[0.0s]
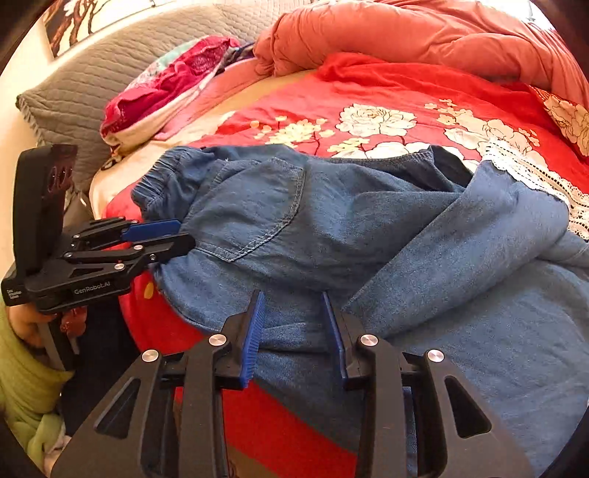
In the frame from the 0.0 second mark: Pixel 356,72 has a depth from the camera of 0.390 m.
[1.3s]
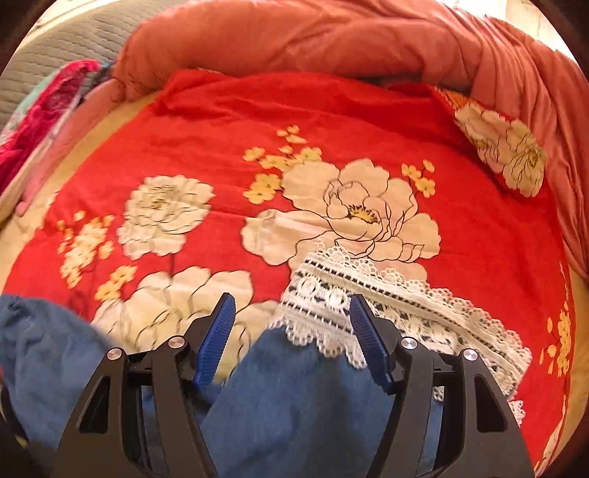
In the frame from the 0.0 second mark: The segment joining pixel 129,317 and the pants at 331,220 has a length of 0.203 m.
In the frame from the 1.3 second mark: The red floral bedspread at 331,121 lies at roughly 0.268 m from the camera.
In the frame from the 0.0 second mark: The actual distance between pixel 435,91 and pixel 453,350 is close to 0.455 m.
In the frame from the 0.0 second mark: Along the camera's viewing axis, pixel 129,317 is 0.167 m out.
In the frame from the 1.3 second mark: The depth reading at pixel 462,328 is 0.116 m.
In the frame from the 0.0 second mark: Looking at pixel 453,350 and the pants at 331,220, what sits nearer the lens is pixel 453,350.
